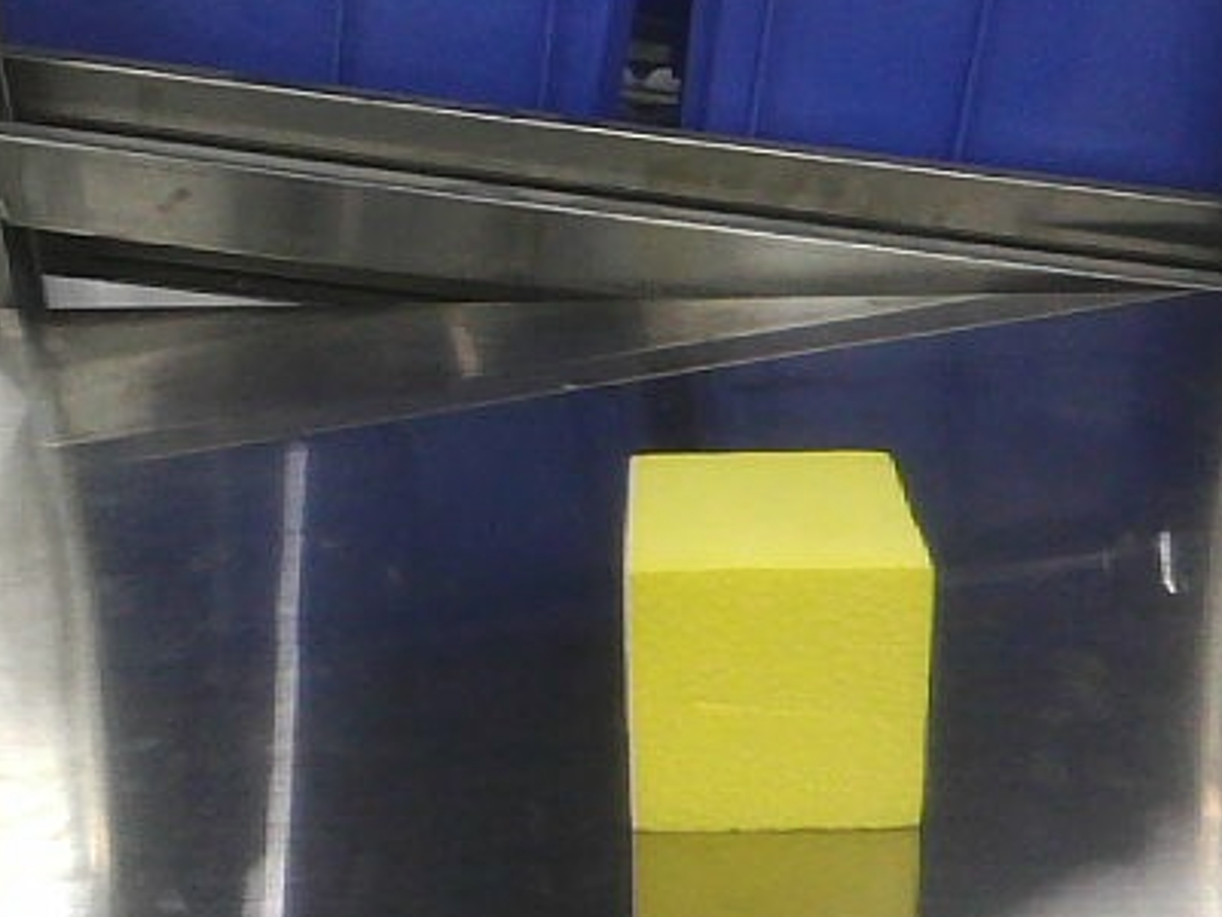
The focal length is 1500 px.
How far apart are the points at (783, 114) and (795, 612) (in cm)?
48.6
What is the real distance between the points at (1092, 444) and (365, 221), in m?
0.38
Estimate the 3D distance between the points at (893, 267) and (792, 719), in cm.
44.6
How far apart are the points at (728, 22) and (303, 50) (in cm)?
20.8
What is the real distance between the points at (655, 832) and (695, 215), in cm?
44.7
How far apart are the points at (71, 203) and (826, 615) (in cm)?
49.5
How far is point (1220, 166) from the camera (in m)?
0.73
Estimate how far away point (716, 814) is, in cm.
30.6
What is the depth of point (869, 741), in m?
0.30
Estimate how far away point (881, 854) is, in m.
0.31
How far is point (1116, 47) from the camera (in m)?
0.71
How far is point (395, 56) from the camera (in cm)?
73.6
